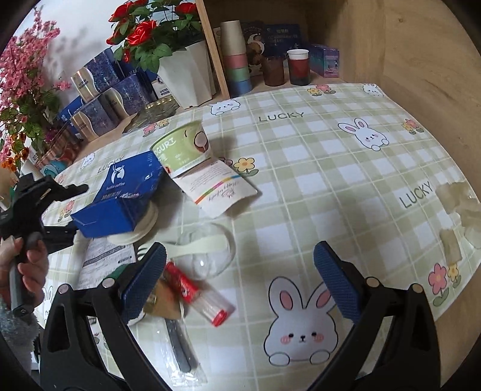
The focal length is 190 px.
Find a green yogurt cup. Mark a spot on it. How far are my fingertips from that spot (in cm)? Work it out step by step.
Where the fingertips would meet: at (242, 244), depth ≈ 12.9 cm
Green yogurt cup: at (183, 147), depth ≈ 21.7 cm
Ahead = object depth - fingertip depth = 21.7 - 12.9 = 8.8 cm
Right of the fingertips ≈ -7.2 cm
Down from the fingertips ≈ -9.2 cm
Straight-line distance = √(ahead² + right² + down²) = √(8.8² + (-7.2)² + (-9.2)²) = 14.6 cm
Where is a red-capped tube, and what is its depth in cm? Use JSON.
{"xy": [198, 295], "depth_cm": 16.0}
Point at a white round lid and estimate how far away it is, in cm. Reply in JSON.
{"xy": [141, 228], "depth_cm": 20.4}
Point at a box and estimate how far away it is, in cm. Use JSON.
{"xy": [120, 198], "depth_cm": 16.8}
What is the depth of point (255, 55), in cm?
52.6
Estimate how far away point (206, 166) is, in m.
0.244
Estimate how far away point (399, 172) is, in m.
0.207
